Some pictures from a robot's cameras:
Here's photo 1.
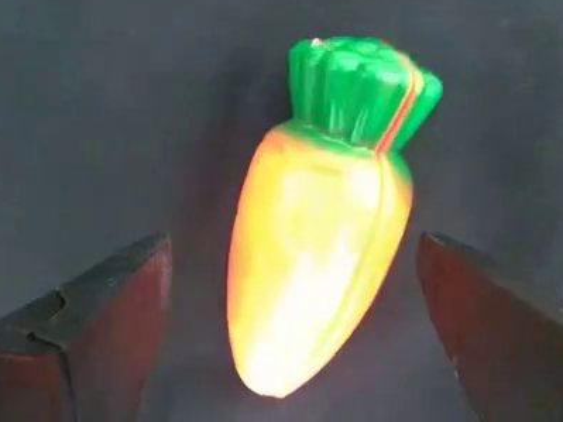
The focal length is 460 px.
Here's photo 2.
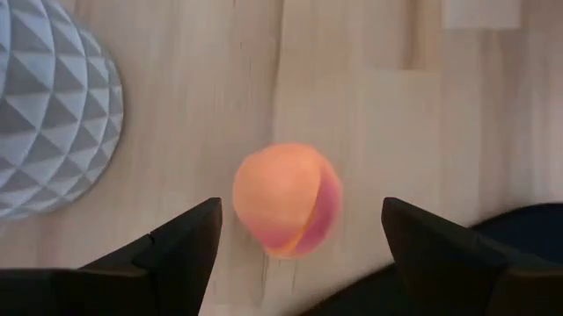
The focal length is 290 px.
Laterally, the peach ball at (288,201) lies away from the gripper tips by 0.7 cm to the left.
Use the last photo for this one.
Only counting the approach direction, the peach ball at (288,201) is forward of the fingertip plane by 1.3 cm.
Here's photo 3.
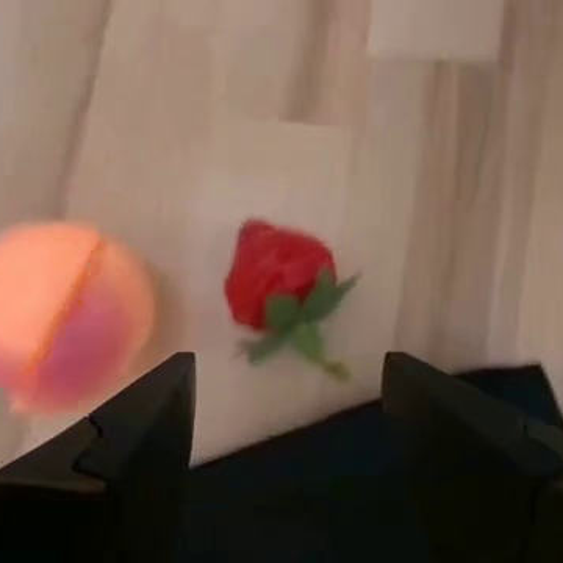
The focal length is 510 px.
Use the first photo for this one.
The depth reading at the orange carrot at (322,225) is 10.1 cm.
